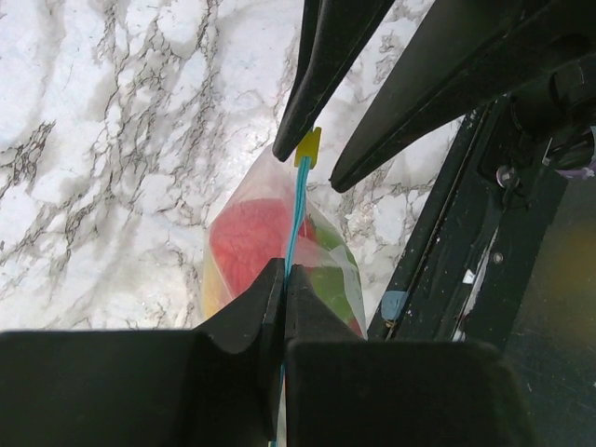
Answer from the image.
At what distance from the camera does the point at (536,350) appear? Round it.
The camera is 41 cm from the point at (536,350).
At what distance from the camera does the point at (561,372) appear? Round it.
The camera is 41 cm from the point at (561,372).
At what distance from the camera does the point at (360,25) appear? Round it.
The camera is 9 cm from the point at (360,25).
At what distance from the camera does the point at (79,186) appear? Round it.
The camera is 35 cm from the point at (79,186).
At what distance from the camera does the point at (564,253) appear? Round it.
The camera is 43 cm from the point at (564,253).
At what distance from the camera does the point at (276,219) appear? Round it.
The camera is 22 cm from the point at (276,219).
